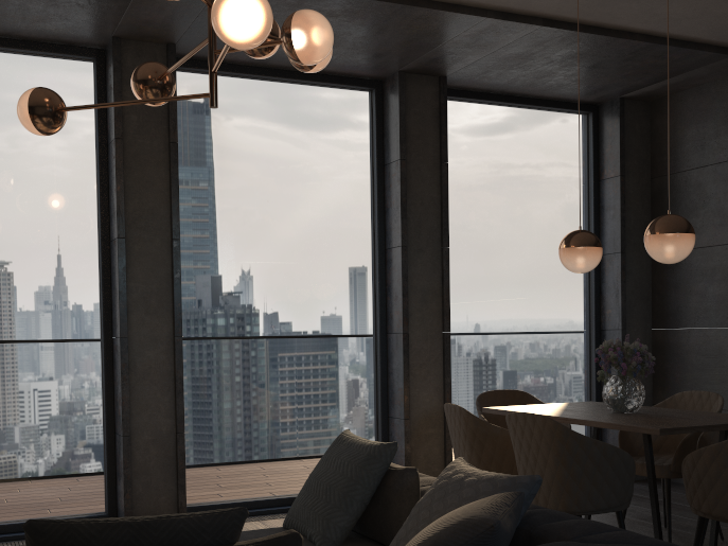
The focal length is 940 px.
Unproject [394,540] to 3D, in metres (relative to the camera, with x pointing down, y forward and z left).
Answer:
(0.93, 3.19, -0.11)

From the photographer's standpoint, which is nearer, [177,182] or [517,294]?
[177,182]

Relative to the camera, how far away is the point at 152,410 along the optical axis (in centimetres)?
577

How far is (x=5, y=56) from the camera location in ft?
19.2

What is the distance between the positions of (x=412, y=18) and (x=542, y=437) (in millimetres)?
2689

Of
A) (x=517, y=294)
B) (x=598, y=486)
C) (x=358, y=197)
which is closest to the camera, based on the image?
(x=598, y=486)

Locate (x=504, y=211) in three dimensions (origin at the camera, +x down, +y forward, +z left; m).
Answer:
(-0.47, 7.23, -1.08)

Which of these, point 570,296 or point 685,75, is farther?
point 570,296

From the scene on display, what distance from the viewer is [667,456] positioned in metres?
5.19

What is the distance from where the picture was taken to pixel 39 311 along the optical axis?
19.1 feet

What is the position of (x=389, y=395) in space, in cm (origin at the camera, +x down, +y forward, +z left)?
(88, 666, -18)

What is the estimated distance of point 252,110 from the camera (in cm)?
646

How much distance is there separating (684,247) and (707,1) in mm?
1800

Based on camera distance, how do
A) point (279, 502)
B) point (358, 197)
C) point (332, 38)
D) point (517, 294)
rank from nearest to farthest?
point (332, 38) < point (279, 502) < point (358, 197) < point (517, 294)

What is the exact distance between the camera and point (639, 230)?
292 inches

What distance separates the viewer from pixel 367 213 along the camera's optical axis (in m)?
6.76

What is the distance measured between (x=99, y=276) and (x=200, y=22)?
5.48 feet

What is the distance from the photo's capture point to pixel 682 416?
4508 mm

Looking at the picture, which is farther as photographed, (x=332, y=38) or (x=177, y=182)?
(x=177, y=182)

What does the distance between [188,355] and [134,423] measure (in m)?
0.63

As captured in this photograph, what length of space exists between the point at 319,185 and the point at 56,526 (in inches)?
183

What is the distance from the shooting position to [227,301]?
6.29 meters

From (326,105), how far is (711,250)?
2.99 m
